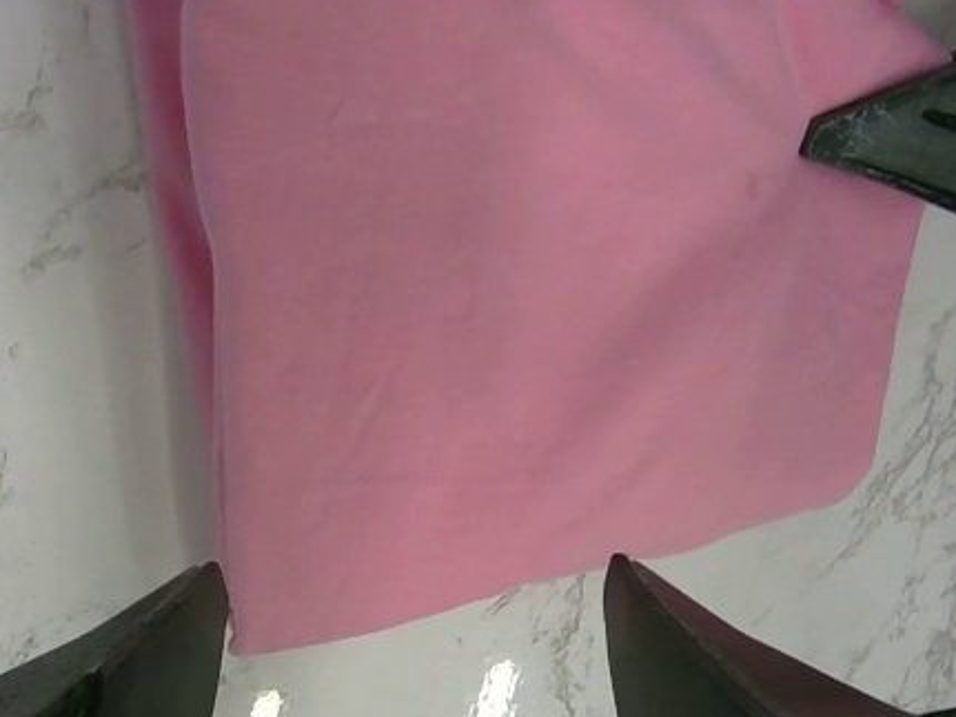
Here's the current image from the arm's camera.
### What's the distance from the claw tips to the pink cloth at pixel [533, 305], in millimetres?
around 149 mm

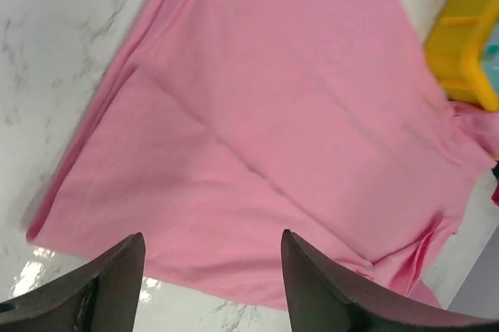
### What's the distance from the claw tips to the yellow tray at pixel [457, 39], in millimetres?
around 369 mm

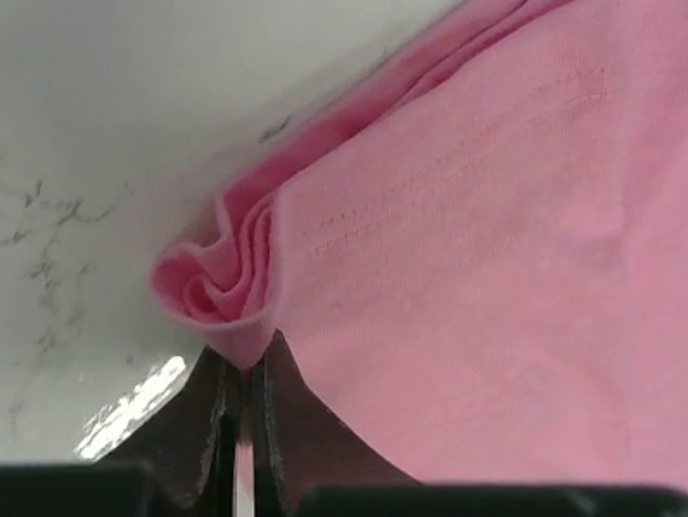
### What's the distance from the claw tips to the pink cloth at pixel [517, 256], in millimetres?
around 74 mm

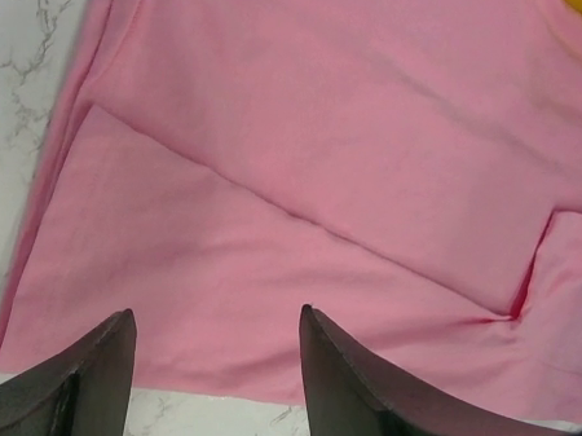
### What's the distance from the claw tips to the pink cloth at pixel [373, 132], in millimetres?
around 212 mm

